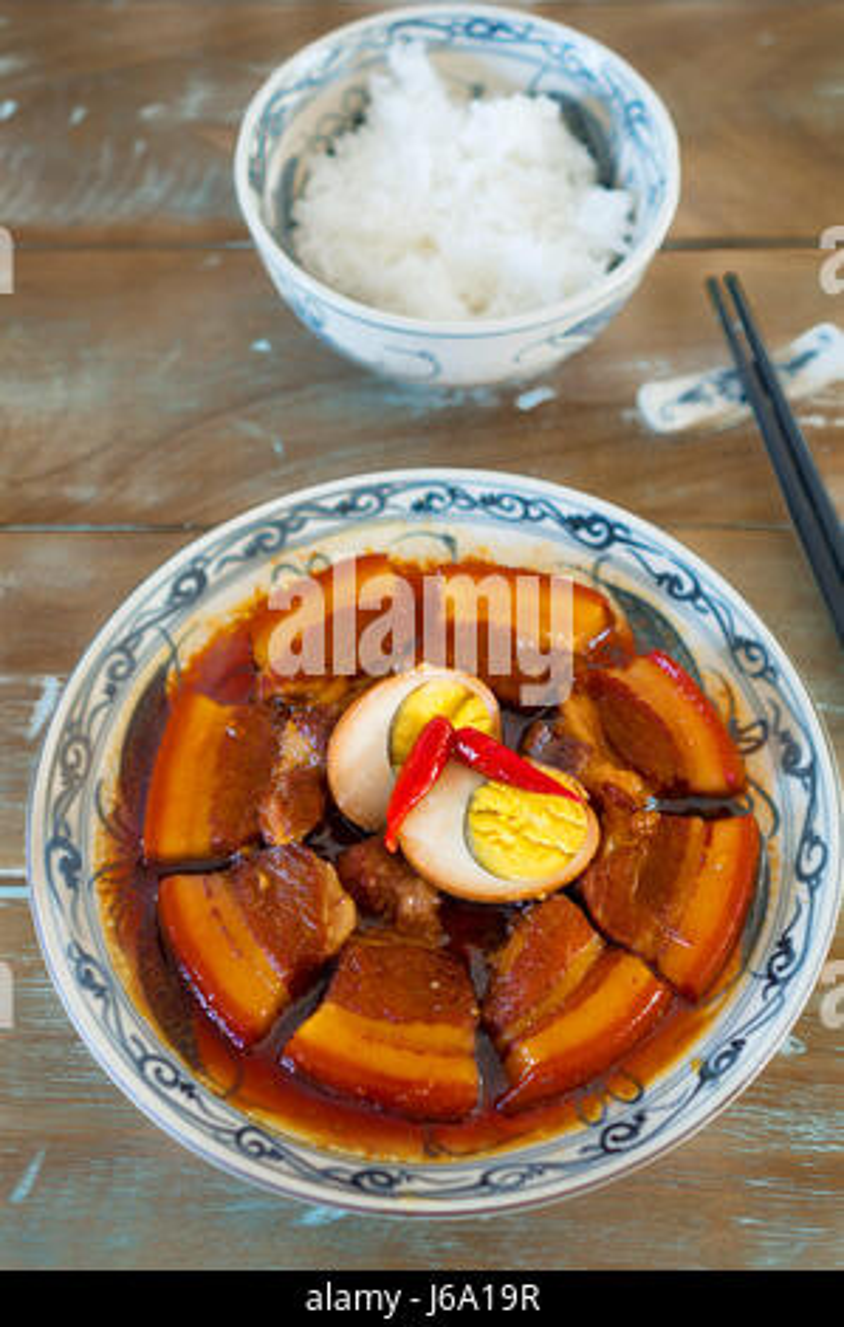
[request] Where along the depth axis is the hard boiled egg half @ <498, 837>, counting from the camera? In cm, please. Roughly is fine.
[reply] About 39 cm.
[request] What would the red chili pepper @ <419, 775> measure tip to tip? In cm, please. Roughly is fine.
[reply] About 3 cm.
[request] Tell me the width of the red chili pepper @ <419, 775> in the real world. In cm, please. Roughly is fine.
[reply] About 1 cm.
[request] How wide do my fingers need to spread to hold the braised pork belly piece @ <565, 1003>? In cm, please. Roughly is fine.
[reply] About 4 cm.
[request] how long is the hard boiled egg half @ <498, 837> actually, not in the image
In cm, please. Roughly is fine.
[reply] About 5 cm.
